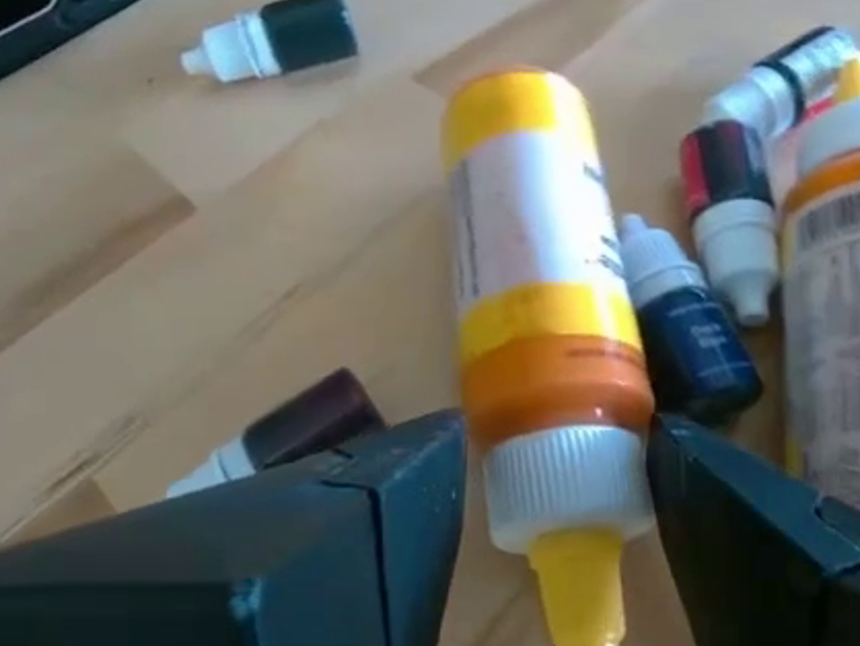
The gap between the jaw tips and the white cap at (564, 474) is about 1.0 cm.
